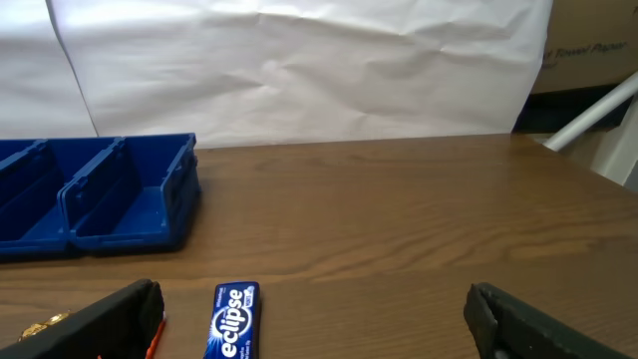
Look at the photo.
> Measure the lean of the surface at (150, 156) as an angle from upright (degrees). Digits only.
0
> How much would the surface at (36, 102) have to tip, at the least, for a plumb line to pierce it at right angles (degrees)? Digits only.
89
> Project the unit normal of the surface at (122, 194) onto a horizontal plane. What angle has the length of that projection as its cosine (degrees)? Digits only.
1
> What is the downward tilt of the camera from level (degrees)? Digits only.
29
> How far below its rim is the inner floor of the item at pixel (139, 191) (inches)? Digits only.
3.2
